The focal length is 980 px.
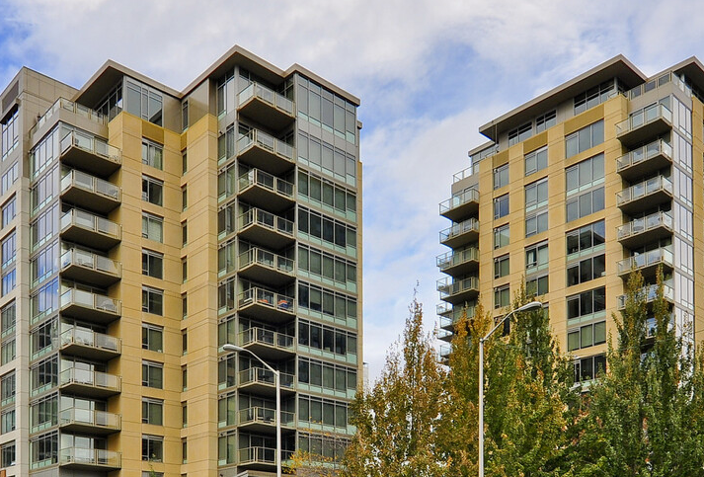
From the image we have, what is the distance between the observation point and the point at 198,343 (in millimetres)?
67500

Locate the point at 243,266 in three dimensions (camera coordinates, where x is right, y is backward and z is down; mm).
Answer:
(-7268, -65811, 1855)

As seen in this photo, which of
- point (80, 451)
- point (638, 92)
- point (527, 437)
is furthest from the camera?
point (638, 92)

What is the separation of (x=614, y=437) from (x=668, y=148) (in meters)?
36.3

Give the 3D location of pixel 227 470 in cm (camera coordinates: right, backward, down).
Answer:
(-816, -6401, 1521)

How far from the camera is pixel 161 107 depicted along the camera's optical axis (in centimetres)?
7238

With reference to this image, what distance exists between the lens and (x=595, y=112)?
75851 millimetres

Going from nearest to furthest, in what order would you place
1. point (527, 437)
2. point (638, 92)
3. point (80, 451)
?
point (527, 437), point (80, 451), point (638, 92)

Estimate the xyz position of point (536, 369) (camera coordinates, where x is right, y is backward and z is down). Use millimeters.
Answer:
(8213, -43572, 5843)

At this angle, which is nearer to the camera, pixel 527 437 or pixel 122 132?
pixel 527 437

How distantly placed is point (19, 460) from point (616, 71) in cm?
5256

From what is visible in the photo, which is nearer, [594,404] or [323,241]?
[594,404]

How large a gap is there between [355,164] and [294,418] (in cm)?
2035

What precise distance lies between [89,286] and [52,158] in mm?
9423

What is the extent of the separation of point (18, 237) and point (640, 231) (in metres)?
45.0

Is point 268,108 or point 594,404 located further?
point 268,108

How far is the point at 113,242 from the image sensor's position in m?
68.2

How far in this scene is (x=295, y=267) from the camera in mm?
67360

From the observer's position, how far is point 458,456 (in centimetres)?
3777

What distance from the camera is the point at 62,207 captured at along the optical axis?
67932mm

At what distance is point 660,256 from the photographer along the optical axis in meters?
68.7

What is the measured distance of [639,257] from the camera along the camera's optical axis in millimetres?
70250

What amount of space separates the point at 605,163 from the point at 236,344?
30963 millimetres
